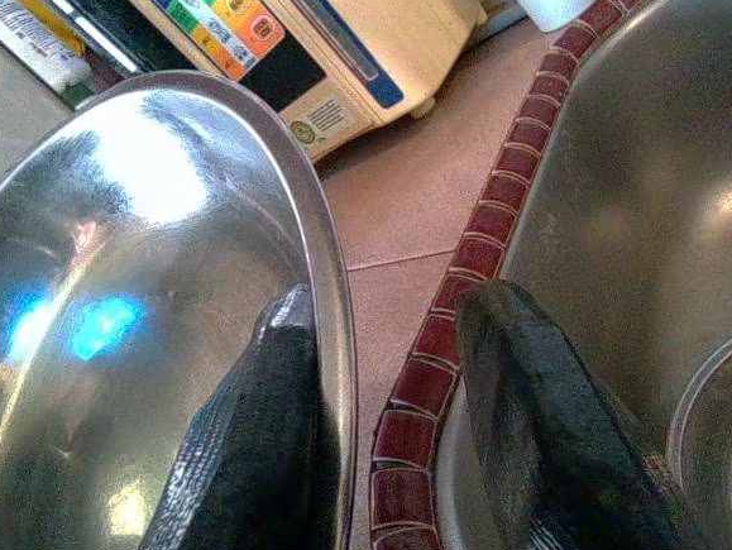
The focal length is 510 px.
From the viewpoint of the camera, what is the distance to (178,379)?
0.151 metres

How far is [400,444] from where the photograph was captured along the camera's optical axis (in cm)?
16.4

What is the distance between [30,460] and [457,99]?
0.953 ft

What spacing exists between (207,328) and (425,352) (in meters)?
0.077

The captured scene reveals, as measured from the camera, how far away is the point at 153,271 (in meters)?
0.170

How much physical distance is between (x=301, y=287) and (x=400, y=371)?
0.104 m

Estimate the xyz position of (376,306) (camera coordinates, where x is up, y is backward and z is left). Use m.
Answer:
(-0.014, -0.226, -0.005)

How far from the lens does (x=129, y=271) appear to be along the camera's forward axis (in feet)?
0.577

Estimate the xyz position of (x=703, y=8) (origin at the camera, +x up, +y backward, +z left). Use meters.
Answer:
(0.132, -0.249, -0.167)

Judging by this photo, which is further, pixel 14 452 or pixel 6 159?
pixel 6 159

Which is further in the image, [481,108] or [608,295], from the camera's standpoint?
[481,108]

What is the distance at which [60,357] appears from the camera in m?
0.183

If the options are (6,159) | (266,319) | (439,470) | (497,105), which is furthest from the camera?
(6,159)

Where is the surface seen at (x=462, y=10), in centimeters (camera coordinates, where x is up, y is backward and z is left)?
(17.0, -32.2, -6.2)

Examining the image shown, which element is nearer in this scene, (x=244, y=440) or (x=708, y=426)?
(x=244, y=440)

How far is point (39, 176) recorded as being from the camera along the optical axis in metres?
0.171

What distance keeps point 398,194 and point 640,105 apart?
0.136 metres

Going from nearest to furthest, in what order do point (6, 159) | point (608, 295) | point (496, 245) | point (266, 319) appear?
point (266, 319), point (496, 245), point (608, 295), point (6, 159)

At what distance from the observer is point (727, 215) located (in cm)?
28.0

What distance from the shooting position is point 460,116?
0.301m

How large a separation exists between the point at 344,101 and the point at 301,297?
0.254 meters

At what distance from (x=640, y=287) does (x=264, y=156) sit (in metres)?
0.231

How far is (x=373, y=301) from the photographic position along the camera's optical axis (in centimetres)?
23.0
